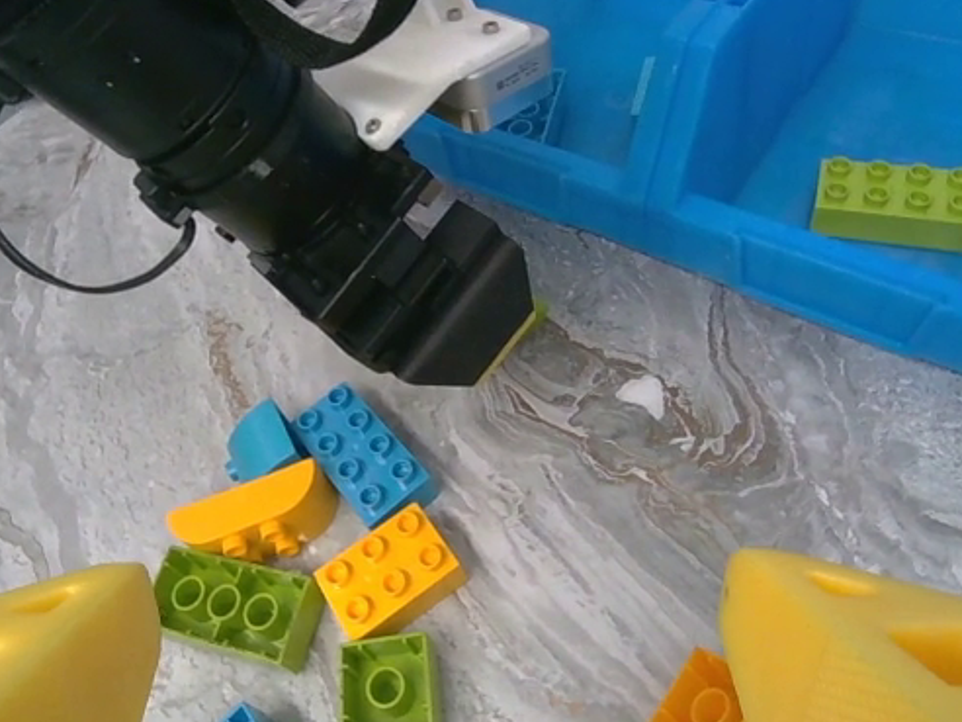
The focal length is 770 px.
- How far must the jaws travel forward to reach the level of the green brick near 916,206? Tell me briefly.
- 9.5 inches along the approach axis.
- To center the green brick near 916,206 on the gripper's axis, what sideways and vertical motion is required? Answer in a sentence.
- It's 8.2 inches to the right and 1.1 inches down in the gripper's frame.
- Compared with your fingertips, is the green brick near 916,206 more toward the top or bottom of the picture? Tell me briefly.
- The green brick near 916,206 is closer to the top edge than the fingertips.
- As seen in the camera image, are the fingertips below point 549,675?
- No.
